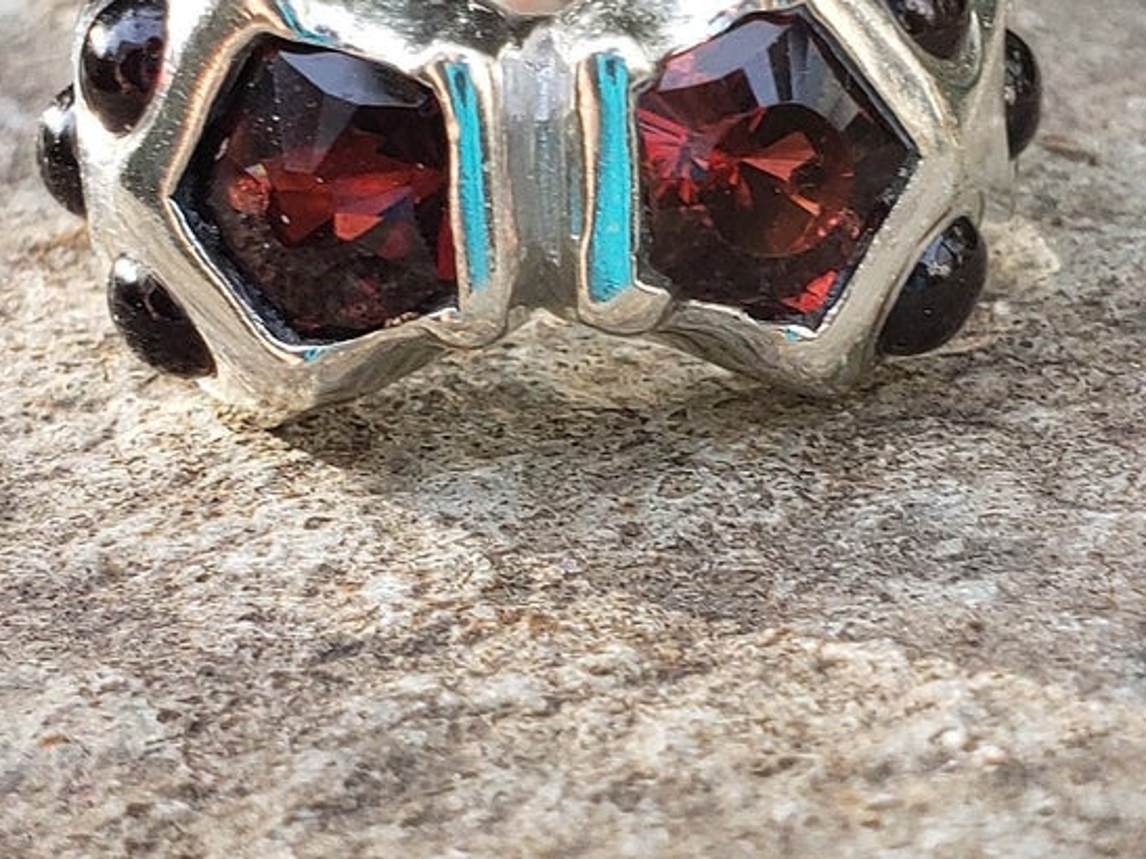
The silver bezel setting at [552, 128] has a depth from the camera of 114 millimeters.
